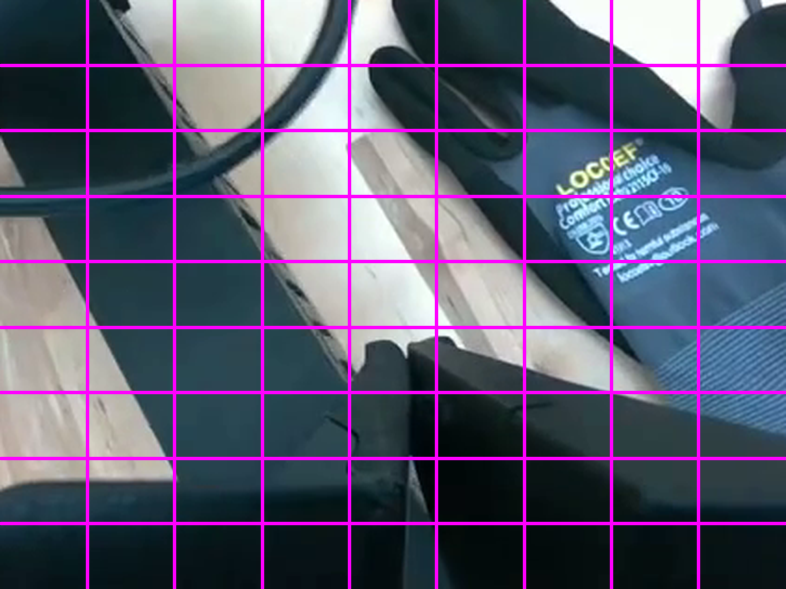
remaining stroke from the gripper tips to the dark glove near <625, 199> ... 3.7 in.
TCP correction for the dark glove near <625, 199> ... Right 3.1 in, then up 0.2 in.
